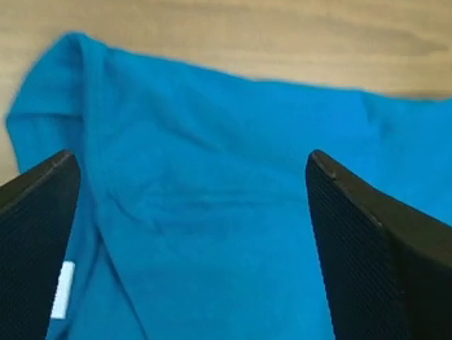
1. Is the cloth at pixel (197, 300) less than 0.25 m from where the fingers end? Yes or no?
yes
